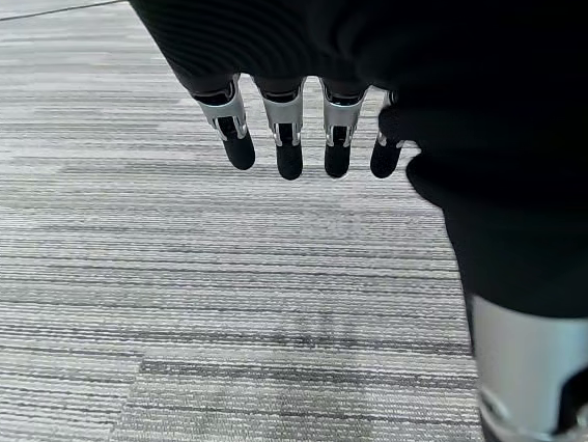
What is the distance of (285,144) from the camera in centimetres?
17.6

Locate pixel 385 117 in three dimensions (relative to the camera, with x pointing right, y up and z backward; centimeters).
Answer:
(1.9, 2.2, -7.0)

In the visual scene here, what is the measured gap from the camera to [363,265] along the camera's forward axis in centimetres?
36.7

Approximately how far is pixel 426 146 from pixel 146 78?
876 millimetres

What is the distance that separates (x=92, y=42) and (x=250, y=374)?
110.3 cm

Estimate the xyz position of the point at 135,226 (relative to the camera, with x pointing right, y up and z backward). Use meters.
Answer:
(-0.206, -0.008, -0.433)

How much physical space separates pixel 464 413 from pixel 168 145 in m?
0.560

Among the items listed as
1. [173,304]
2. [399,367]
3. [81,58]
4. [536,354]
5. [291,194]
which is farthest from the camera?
[81,58]

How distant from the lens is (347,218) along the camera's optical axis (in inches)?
16.75

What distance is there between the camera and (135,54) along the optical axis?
908mm

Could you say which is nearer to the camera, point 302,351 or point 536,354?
point 536,354

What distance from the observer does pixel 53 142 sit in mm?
602

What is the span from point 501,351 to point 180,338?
0.996 ft

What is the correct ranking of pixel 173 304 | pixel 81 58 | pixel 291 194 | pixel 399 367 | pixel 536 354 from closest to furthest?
pixel 536 354
pixel 399 367
pixel 173 304
pixel 291 194
pixel 81 58

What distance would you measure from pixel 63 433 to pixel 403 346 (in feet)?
0.981

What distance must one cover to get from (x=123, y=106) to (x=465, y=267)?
2.546 feet

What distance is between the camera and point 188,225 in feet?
1.412

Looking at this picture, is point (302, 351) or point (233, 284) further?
point (233, 284)

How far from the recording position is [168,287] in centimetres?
36.0

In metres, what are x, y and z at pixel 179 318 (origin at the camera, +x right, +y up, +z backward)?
(-0.117, -0.100, -0.332)

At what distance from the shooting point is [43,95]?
2.464 ft

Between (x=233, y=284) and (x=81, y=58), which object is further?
(x=81, y=58)

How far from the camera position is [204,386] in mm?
281
